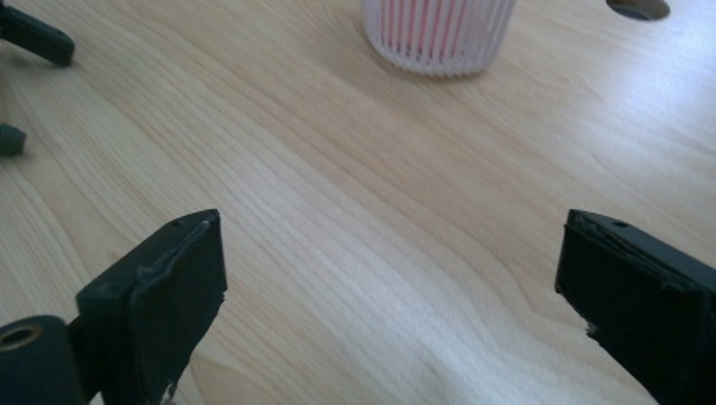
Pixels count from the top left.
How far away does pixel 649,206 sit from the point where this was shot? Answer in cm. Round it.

20

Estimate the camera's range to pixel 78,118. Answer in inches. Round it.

10

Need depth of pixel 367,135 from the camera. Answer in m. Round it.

0.23

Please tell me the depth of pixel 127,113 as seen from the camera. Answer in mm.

245

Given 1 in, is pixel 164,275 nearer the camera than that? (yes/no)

no

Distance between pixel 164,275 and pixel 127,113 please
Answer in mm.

228

